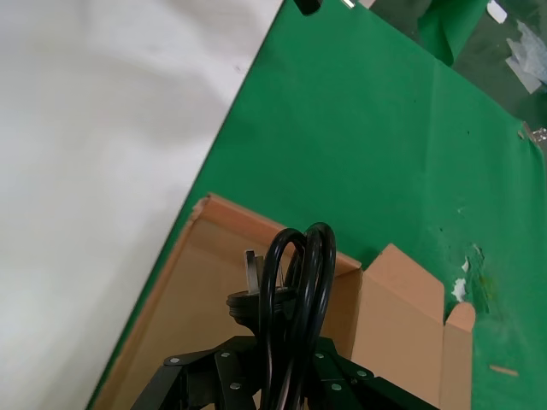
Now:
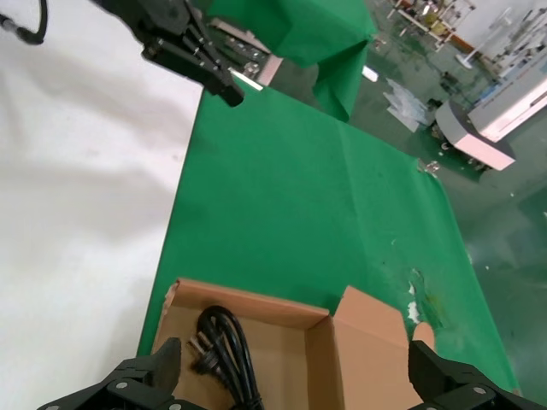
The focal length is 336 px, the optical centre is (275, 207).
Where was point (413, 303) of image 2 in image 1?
[462, 280]
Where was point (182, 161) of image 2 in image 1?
[244, 74]
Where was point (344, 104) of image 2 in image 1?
[452, 44]
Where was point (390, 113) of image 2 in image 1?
[508, 65]
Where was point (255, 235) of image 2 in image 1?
[304, 168]
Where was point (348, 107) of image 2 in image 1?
[455, 48]
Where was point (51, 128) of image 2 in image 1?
[117, 15]
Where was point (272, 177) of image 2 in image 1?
[339, 109]
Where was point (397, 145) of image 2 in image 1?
[504, 106]
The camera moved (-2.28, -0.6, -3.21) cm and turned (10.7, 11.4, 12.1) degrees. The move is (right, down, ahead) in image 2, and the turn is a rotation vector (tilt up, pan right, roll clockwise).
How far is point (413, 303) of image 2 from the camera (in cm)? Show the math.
Same point in image 1: (462, 280)
Lens distortion: small
Without the rotation = (462, 280) rotated by (-10.7, -11.4, -12.1) degrees = (406, 306)
Parallax in x = 406 - 413 = -7 px, too small to triangulate
Depth by eye: about 52.9 cm
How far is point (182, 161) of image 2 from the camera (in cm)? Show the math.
Same point in image 1: (244, 74)
Lens distortion: small
Without the rotation = (244, 74) rotated by (-10.7, -11.4, -12.1) degrees = (157, 154)
Parallax in x = 157 - 182 = -25 px
Pixels from centre = 157 - 275 = -118 px
Depth = (focal length * move right - pixels from centre * move ahead) / parallax = (336 * (-2.28) - (-118) * (-3.21)) / (-25) = (-766.08 - 378.78) / (-25) = -1144.86 / (-25) = 45.8 cm
